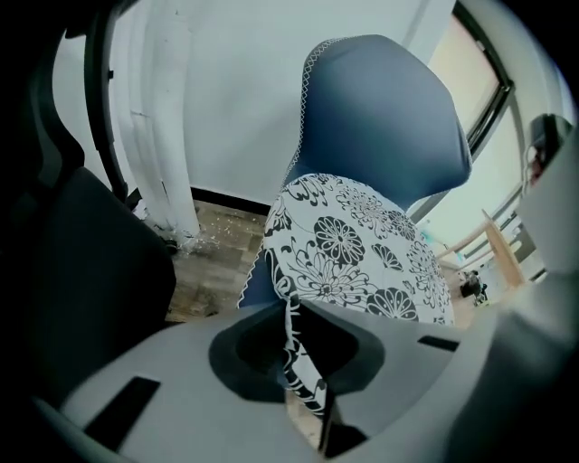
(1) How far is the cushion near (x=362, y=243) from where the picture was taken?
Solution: Close to 17.8 centimeters.
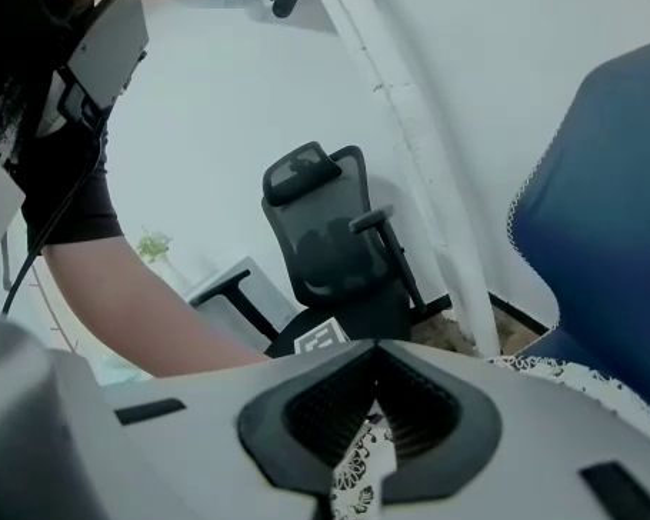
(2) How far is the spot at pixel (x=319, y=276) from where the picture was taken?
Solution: Close to 95.2 centimeters.
